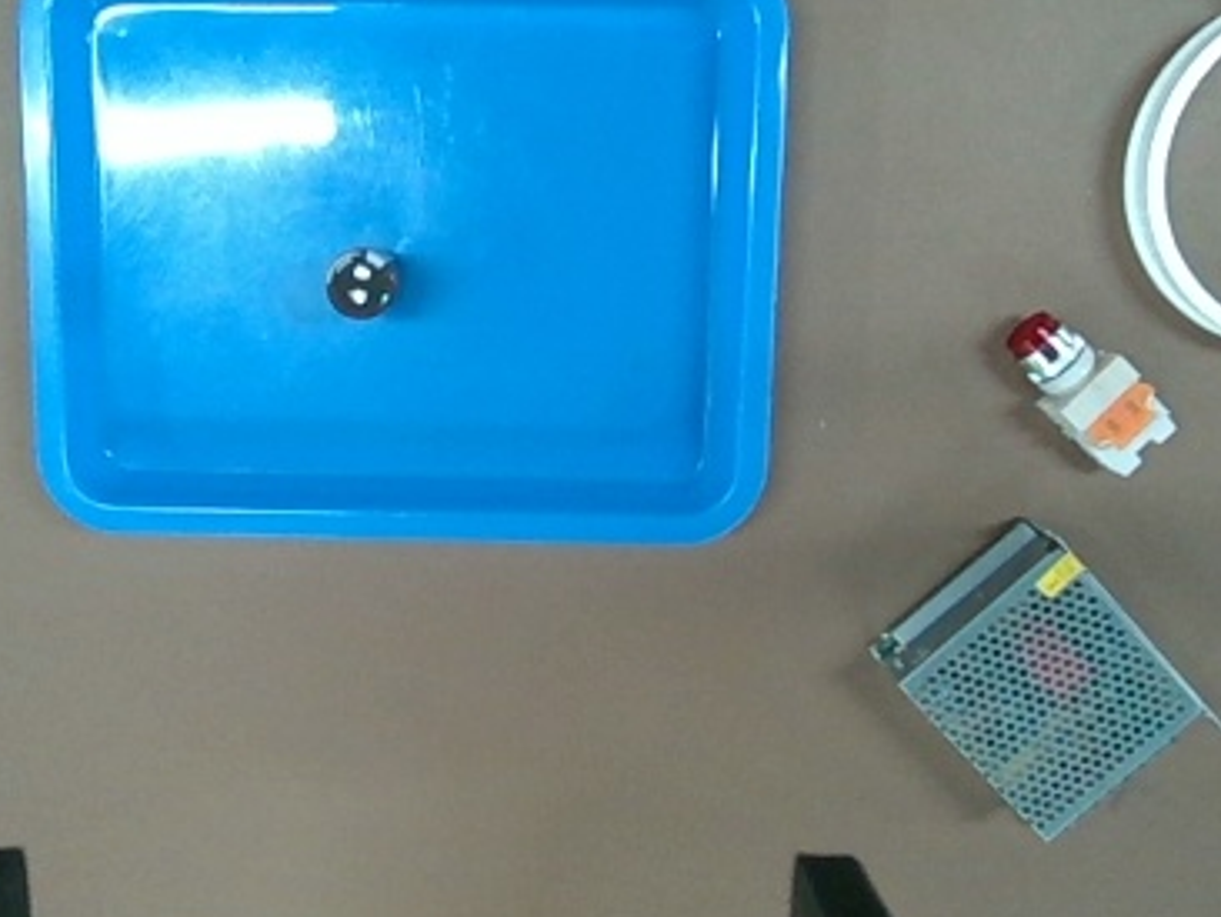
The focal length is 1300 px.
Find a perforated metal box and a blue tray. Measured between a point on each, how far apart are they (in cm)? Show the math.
Perforated metal box: pixel (1025, 658), depth ≈ 59.4 cm
Blue tray: pixel (522, 121), depth ≈ 59.0 cm
Difference across the image ≈ 33.8 cm
Depth difference = 59.4 - 59.0 = 0.4 cm
Straight-line distance = sqrt(difference across the image^2 + depth difference^2) = sqrt(33.8^2 + 0.4^2) = 33.8 cm
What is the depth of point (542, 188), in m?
0.595
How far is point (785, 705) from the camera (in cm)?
63.8
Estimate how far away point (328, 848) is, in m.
0.652
